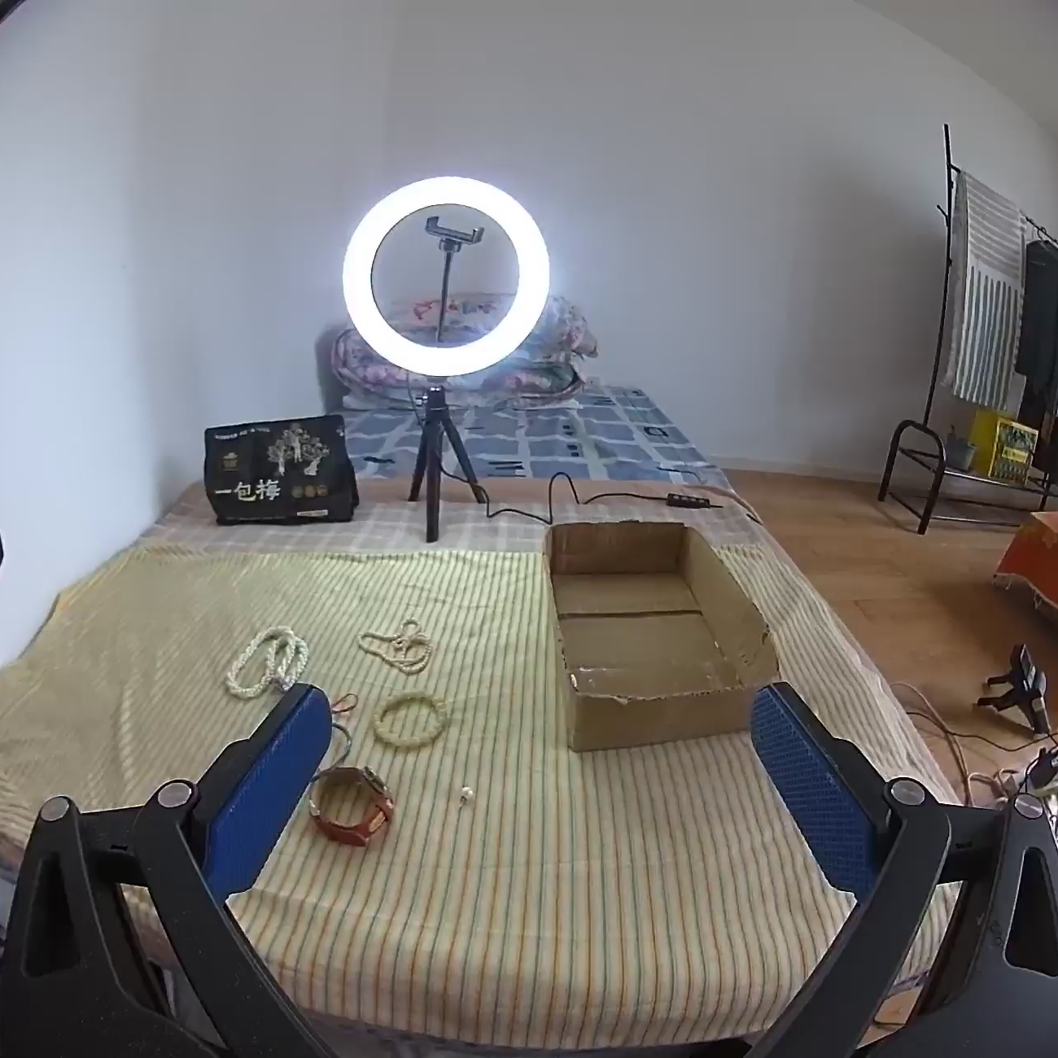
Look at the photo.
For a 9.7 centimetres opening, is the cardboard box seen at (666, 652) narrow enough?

no

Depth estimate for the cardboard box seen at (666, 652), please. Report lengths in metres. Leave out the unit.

0.442

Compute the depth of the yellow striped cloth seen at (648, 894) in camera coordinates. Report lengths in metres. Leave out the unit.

0.242

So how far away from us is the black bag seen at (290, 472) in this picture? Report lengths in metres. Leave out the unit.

0.644

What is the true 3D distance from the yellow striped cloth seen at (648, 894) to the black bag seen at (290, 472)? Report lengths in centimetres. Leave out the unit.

65.8

